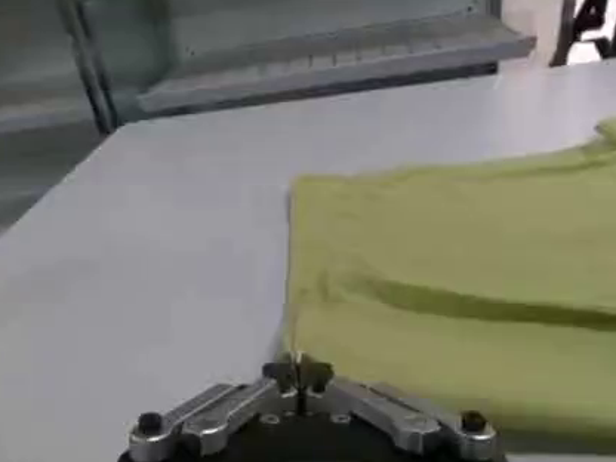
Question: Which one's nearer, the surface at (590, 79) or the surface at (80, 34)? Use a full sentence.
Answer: Between the surface at (80, 34) and the surface at (590, 79), the nearer to the camera turns out to be the surface at (590, 79).

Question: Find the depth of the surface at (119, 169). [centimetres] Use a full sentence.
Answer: The depth of the surface at (119, 169) is 58.9 centimeters.

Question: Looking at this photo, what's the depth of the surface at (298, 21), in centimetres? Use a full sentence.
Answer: The camera sees the surface at (298, 21) at a depth of 141.5 centimeters.

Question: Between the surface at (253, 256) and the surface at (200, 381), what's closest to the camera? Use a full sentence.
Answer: Depth-wise, of the surface at (253, 256) and the surface at (200, 381), the nearer is the surface at (200, 381).

